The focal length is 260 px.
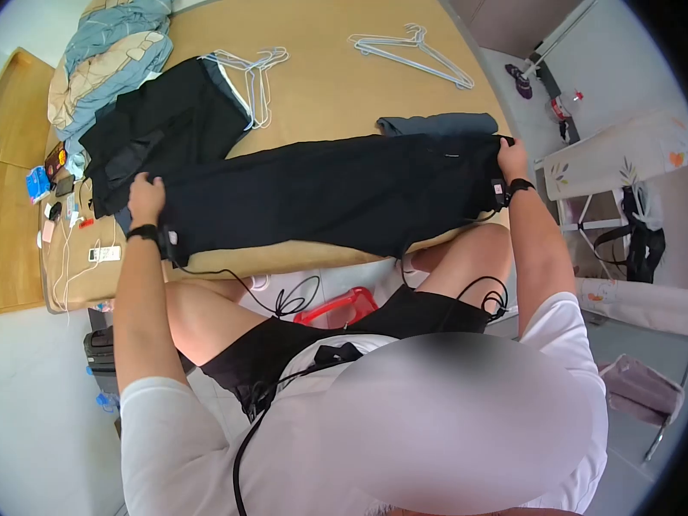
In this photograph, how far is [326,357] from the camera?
0.448 m

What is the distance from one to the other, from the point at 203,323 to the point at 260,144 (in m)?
0.455

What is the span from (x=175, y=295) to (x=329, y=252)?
379 mm

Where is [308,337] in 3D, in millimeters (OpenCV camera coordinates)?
(-75, 171, 549)

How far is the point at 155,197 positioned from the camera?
416 mm

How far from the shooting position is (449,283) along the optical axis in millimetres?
555

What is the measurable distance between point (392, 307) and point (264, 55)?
81.3cm

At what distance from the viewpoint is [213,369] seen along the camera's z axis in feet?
1.610

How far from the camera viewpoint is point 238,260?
628 mm

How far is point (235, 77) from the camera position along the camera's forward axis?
1.948ft

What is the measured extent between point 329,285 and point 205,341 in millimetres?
628

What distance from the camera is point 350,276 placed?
1044 mm

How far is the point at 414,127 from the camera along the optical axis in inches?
23.88

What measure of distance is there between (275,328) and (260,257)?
18.9 centimetres

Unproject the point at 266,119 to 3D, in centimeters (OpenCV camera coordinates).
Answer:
(-19.9, -37.5, 61.5)

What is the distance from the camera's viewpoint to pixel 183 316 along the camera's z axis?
47.3 centimetres

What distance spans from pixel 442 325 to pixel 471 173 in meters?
0.373

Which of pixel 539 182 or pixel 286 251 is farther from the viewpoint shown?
pixel 539 182

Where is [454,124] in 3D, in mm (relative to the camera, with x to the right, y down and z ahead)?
(309, -358, 605)
